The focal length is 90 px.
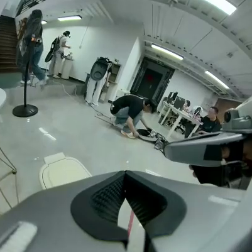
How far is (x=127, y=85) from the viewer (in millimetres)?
4102

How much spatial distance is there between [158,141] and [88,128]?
123.3 cm

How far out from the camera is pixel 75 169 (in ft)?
1.29

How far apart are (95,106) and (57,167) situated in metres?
2.15

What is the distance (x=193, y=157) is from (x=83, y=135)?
131.0cm

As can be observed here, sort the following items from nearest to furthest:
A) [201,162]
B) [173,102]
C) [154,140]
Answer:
[201,162] → [154,140] → [173,102]

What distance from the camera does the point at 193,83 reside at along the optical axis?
4.21 m

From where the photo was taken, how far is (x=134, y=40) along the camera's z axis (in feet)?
7.67

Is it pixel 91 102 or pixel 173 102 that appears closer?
pixel 91 102

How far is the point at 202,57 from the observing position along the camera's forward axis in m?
2.40

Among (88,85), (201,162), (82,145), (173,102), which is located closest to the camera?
(201,162)

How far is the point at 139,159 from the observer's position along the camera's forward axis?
4.018 feet

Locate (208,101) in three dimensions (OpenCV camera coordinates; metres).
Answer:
(4.686, -1.397, 4.334)

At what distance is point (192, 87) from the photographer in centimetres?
429.8

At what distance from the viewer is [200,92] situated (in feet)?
14.03

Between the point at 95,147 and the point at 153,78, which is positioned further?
the point at 153,78

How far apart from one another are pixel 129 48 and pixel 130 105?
7.637 ft

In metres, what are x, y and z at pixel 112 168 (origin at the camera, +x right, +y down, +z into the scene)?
(-0.140, 0.449, 0.956)

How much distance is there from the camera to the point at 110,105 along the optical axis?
2.91 m

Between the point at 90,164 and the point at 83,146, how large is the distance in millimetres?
273

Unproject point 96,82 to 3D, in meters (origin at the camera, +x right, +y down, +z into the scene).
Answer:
(-0.668, -1.006, 2.036)

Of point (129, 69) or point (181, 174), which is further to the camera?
point (129, 69)

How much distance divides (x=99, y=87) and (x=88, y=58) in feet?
5.53
